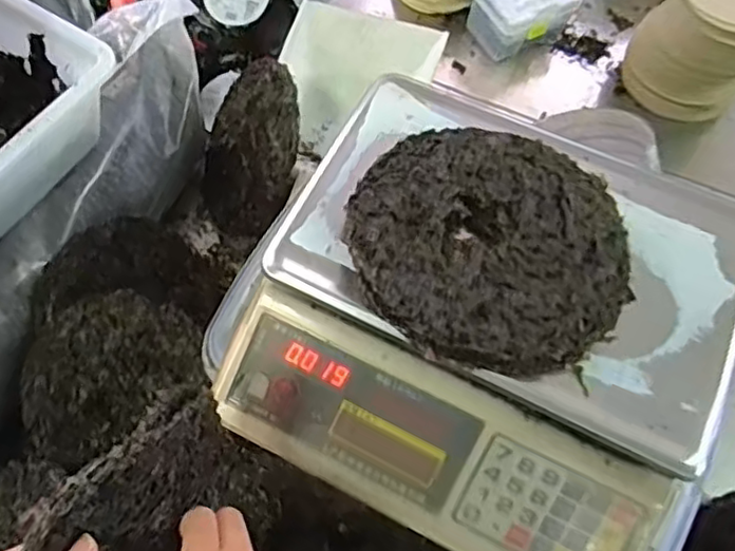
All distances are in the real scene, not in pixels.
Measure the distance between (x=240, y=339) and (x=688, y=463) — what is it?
1.046 feet

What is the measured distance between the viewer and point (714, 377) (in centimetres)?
51.6

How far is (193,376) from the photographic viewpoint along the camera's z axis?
659 mm

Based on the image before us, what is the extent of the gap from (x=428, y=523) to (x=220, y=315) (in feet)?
0.829

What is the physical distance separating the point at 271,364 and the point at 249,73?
16.65 inches

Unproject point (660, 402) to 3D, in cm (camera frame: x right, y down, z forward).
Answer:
(19.0, 8.5, 49.4)

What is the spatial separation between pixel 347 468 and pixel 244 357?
117mm

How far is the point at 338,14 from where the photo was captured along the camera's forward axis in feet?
2.809

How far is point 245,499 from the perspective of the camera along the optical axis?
65.4 cm

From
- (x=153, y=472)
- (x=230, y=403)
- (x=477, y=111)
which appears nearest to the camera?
(x=153, y=472)

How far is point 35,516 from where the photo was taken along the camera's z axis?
1.098 ft

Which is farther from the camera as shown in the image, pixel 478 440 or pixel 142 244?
pixel 142 244

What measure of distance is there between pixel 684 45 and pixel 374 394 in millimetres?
658

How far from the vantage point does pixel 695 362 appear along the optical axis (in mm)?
515

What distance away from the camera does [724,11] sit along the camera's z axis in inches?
35.28

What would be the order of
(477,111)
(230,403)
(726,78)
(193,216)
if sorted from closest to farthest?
(230,403) < (477,111) < (193,216) < (726,78)

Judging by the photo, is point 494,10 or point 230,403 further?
point 494,10

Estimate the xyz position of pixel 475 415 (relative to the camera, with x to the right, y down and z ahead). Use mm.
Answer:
(75, 101, 515)

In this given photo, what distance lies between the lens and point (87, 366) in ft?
2.137

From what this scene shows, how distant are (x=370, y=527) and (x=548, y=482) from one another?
0.799 feet

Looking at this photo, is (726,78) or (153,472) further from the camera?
(726,78)

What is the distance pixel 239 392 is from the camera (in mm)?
540

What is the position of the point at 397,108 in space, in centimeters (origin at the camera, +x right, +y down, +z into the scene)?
(2.2, -14.1, 59.1)
